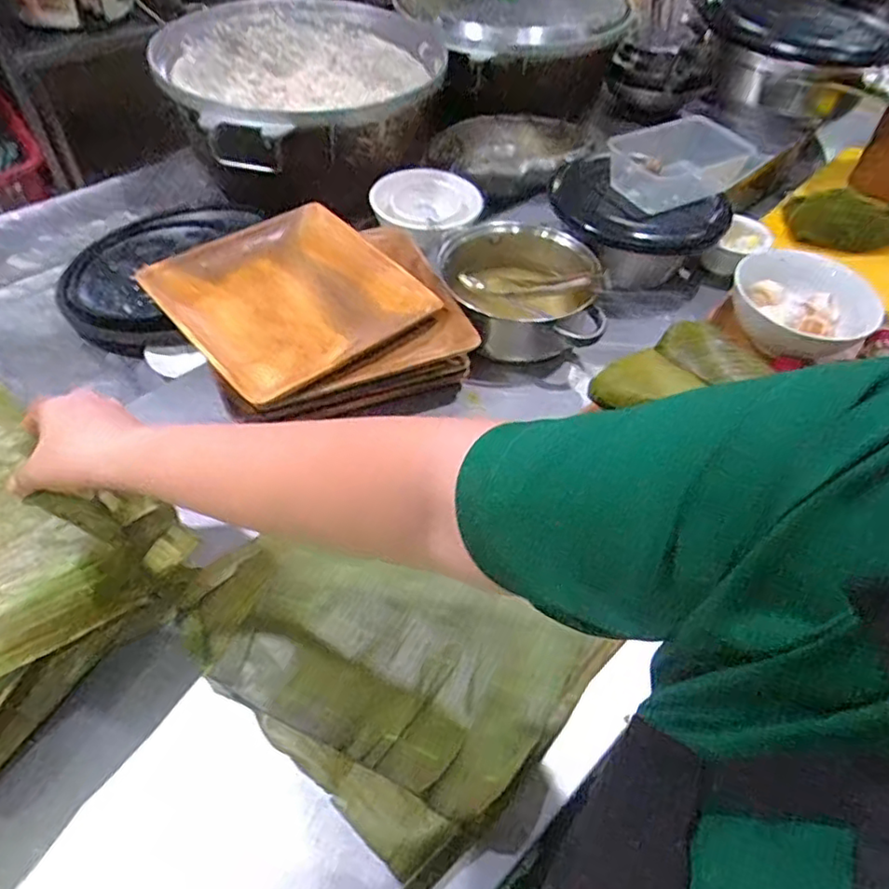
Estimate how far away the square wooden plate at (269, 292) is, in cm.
74.0
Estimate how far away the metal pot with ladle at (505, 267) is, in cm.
79.2
